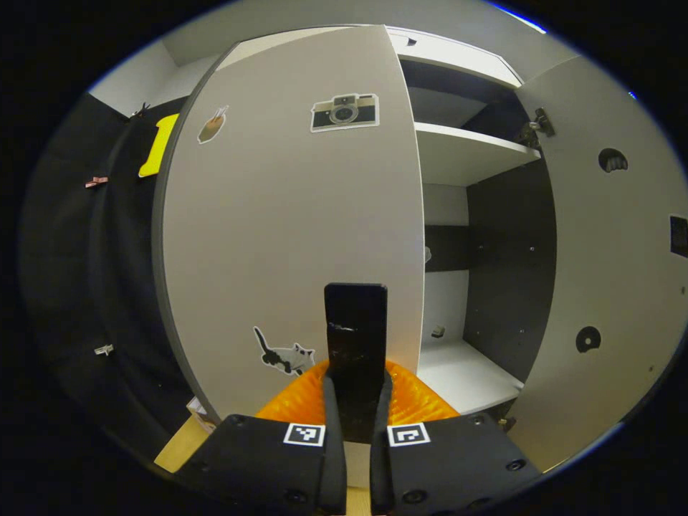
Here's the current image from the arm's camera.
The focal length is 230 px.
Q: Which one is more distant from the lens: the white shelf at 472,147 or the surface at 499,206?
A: the surface at 499,206
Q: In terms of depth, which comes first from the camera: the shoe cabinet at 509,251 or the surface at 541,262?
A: the surface at 541,262
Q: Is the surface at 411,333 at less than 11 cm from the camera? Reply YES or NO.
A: NO
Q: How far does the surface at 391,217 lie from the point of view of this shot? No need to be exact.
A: 16 cm
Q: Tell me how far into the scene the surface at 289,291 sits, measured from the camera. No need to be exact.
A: 18 cm
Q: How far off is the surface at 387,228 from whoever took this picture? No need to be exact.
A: 16 cm
